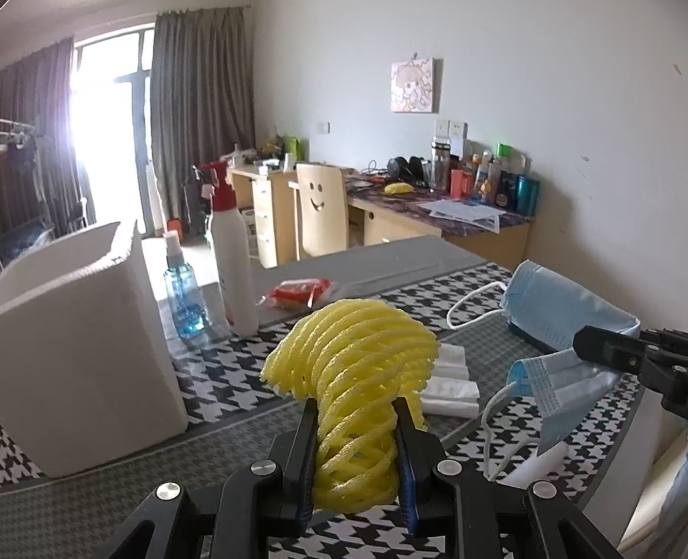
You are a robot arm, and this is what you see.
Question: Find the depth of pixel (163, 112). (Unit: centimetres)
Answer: 260.0 centimetres

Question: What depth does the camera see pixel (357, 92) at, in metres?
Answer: 1.683 metres

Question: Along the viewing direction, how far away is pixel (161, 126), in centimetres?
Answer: 265.3 centimetres

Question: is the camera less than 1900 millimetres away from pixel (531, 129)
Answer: yes

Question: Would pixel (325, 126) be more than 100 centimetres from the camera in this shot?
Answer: yes

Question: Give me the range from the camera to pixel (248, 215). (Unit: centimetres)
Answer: 236.4 centimetres

